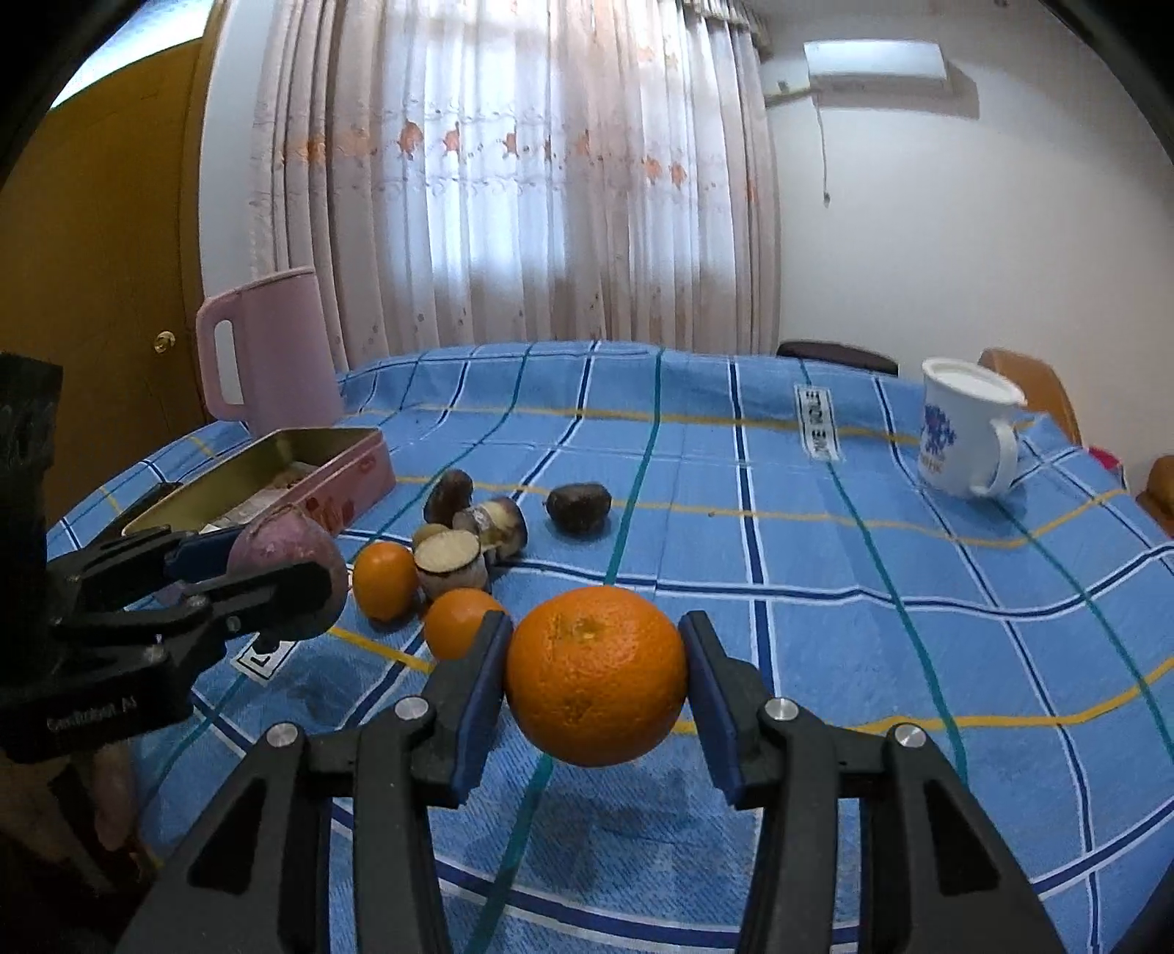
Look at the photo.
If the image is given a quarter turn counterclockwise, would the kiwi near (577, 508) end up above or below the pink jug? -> above
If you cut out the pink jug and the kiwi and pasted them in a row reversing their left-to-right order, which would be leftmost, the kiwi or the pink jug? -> the kiwi
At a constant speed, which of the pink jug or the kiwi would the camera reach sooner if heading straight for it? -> the kiwi
